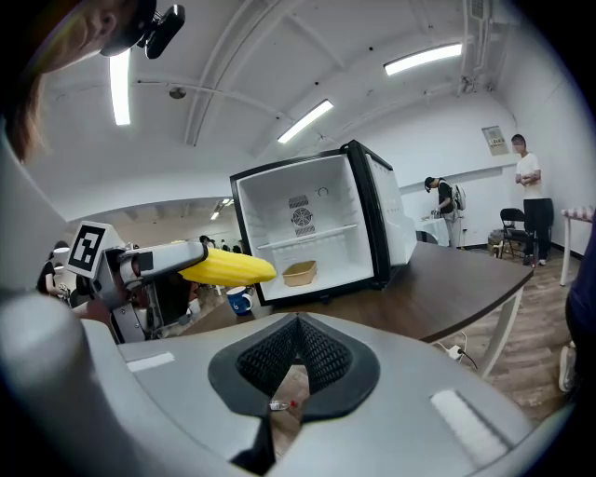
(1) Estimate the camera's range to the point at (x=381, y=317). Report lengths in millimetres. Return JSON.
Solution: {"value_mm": 299}
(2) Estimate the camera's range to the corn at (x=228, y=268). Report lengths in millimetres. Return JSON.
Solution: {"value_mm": 176}
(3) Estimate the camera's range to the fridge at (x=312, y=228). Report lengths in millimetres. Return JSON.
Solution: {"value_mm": 653}
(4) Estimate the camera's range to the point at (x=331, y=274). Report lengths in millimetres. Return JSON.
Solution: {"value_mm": 545}
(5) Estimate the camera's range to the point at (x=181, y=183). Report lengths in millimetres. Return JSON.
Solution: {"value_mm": 2222}
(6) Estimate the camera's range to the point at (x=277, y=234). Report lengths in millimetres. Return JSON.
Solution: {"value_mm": 661}
